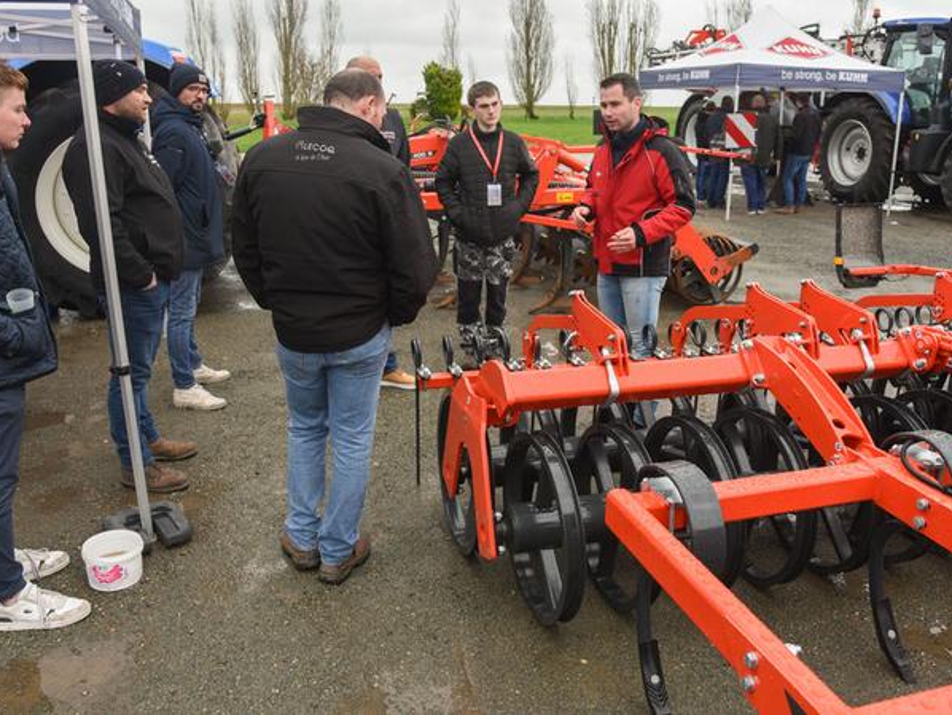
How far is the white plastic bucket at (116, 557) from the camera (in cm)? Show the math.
Opposite edges: (81, 556), (143, 556)
Physical size: about 21.4 cm
Size in the image = 143 - 81 = 62 px
Focal length: about 820 px
Depth = focal length * physical size / size in the image = 820 * 21.4 / 62 = 283.0 cm
